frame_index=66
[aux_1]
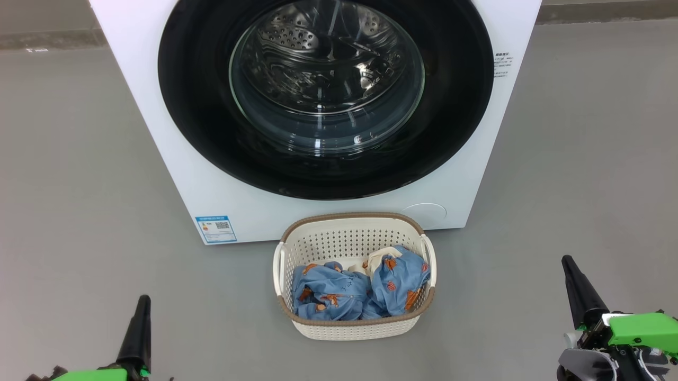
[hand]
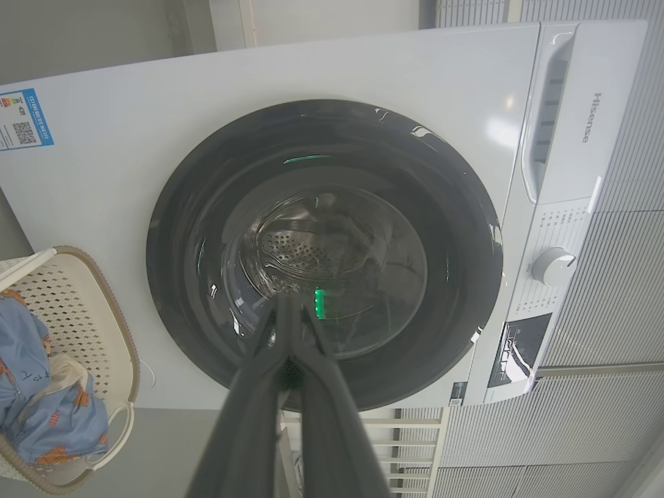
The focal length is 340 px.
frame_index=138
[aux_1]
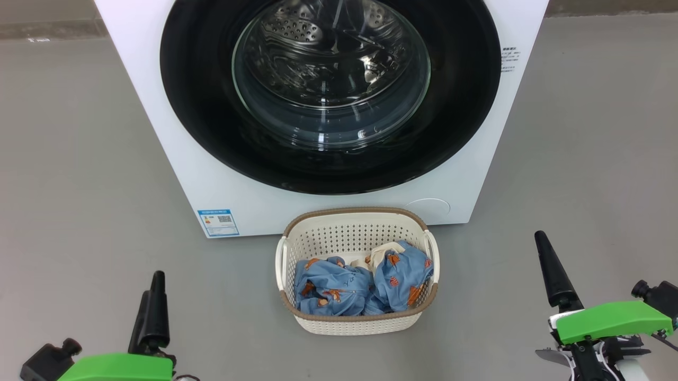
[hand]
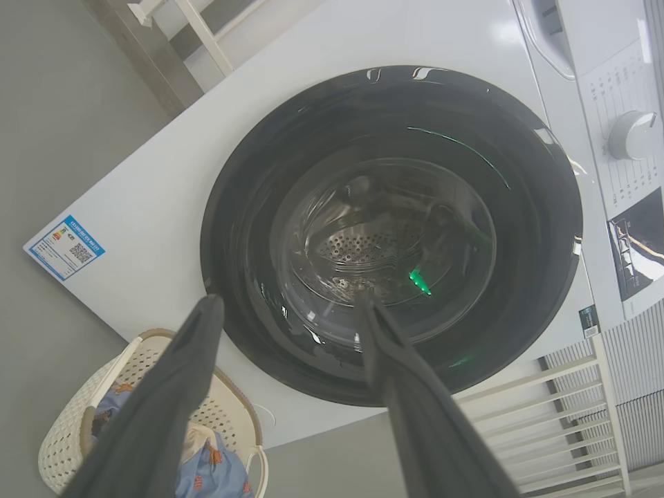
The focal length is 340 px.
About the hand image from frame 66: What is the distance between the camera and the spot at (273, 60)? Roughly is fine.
38 centimetres from the camera.
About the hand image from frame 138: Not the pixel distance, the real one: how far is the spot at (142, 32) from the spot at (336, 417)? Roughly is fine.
They're about 132 centimetres apart.
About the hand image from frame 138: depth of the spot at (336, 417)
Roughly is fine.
I'd say 65 centimetres.
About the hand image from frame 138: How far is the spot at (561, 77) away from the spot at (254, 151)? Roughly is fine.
It comes to 35 centimetres.
